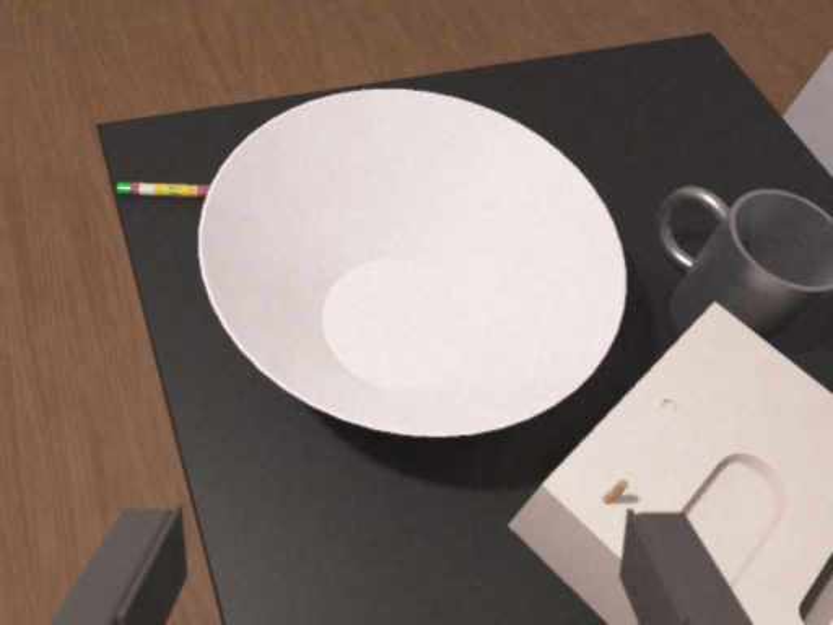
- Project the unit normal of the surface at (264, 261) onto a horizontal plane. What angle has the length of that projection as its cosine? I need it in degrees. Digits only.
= 38
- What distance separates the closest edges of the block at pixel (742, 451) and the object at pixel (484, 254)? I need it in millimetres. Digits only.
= 30
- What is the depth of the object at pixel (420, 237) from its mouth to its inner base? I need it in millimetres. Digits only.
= 90
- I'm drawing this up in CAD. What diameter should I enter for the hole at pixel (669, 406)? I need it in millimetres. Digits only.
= 9
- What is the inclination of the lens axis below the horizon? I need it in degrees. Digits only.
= 56
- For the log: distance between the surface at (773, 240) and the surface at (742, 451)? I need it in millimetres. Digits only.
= 178
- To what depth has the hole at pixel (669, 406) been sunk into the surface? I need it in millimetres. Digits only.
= 3
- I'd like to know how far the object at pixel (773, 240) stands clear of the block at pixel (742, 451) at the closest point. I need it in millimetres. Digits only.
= 17
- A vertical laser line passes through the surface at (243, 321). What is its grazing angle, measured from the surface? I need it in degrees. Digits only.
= 36
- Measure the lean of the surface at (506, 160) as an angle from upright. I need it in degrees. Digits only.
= 36
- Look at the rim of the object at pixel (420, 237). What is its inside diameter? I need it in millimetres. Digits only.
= 238
